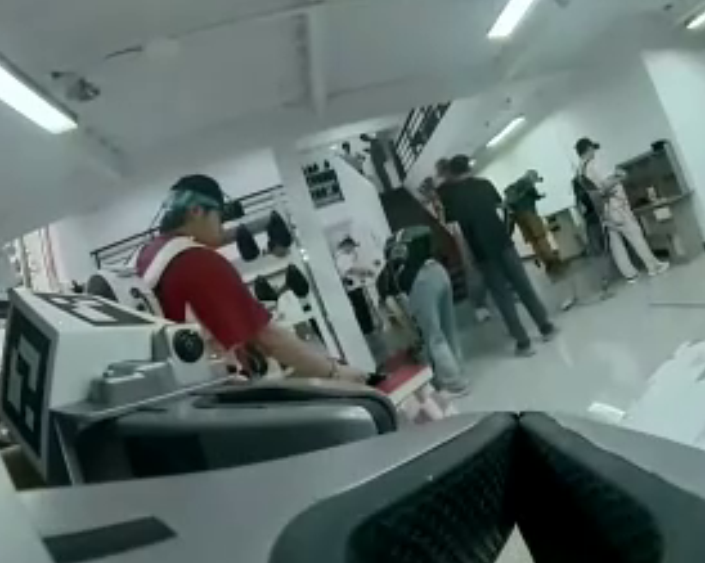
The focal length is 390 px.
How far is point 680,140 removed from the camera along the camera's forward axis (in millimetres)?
2901

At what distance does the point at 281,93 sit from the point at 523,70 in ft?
9.01

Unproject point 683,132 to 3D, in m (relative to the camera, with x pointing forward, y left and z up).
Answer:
(2.904, -3.427, 1.584)

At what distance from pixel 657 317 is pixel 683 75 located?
313.1 cm

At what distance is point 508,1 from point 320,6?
1.22 meters

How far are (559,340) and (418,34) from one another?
9.717 ft

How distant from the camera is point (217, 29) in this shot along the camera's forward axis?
2.21 meters

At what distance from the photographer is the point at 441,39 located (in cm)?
312.6

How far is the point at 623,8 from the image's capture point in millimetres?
2798

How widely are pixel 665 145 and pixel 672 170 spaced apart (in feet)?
1.01

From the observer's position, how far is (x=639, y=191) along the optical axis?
361.3 cm

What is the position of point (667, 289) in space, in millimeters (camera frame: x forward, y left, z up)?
(2666, -2707, -161)

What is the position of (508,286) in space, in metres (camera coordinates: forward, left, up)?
(3.222, -1.327, -0.069)

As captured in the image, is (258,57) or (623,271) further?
(623,271)

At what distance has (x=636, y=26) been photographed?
2916mm

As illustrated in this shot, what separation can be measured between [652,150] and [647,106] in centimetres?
51.6

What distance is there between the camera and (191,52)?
2555 mm

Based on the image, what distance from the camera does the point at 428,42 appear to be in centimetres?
313.0

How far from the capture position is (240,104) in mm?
3478
